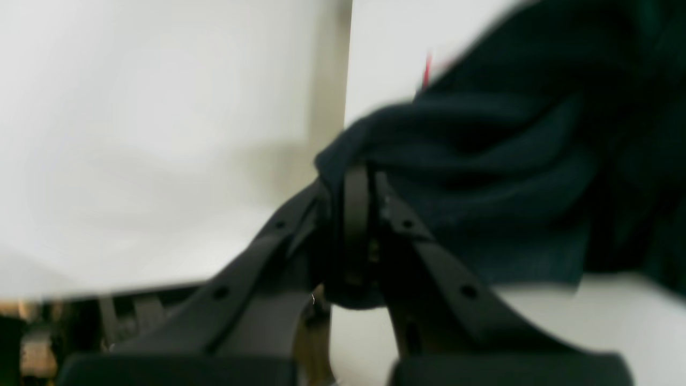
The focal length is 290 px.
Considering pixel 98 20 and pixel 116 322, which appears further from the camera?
pixel 116 322

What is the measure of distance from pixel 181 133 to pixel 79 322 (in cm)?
96.9

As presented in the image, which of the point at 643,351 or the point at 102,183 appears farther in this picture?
the point at 102,183

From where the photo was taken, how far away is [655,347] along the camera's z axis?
0.829 feet

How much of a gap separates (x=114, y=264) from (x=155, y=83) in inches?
10.65

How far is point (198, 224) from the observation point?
1.587ft

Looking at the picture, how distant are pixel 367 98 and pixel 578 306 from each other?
0.389 meters

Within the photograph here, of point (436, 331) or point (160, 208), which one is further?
point (160, 208)

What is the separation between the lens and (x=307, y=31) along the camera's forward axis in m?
0.560

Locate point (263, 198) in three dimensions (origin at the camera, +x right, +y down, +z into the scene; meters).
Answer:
(-0.161, 0.005, 0.549)

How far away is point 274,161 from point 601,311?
1.654ft

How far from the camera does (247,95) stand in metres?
0.499

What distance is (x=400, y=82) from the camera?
447mm

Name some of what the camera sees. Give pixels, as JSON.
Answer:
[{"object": "T-shirt", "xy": [483, 161]}, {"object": "red tag", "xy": [427, 69]}]

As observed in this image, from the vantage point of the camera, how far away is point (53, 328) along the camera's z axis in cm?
94.6

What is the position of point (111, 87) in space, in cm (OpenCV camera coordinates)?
(-31.2, -14.3, 37.8)

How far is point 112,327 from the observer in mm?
873

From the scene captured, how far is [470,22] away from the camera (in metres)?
0.392
